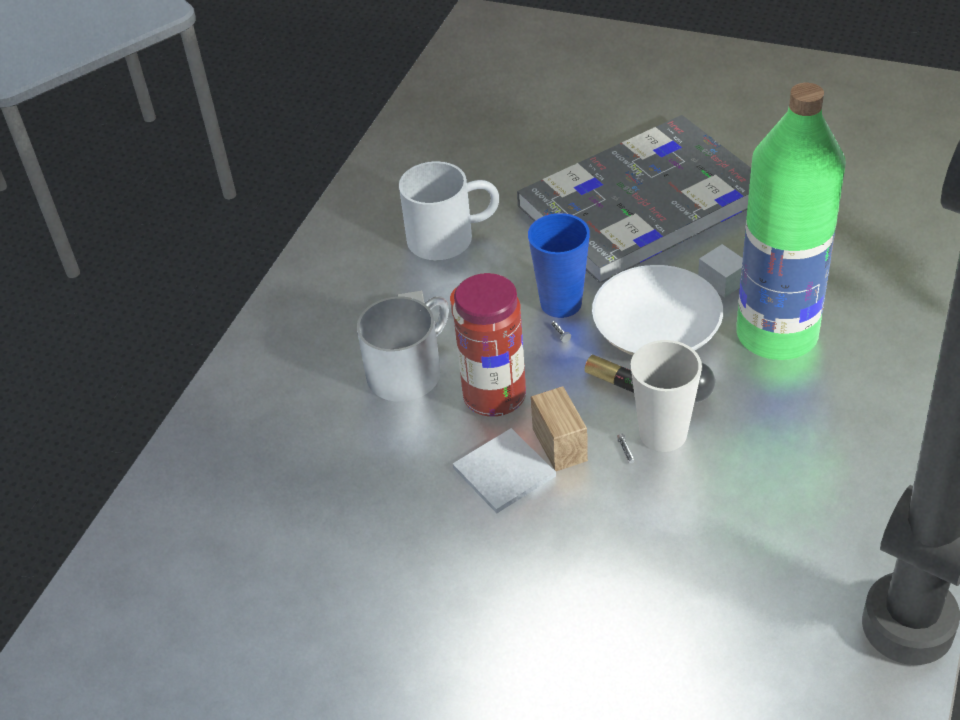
- width of the cup located at x=665, y=406 (feet)?
= 0.2
- What's the distance from my viewpoint to the battery (feet)?
= 4.7
- Sanity check: how long is the cup located at x=665, y=406 really (feet)?
= 0.4
- What's the depth of the cup located at x=665, y=406 in this frame (feet)?
= 4.3
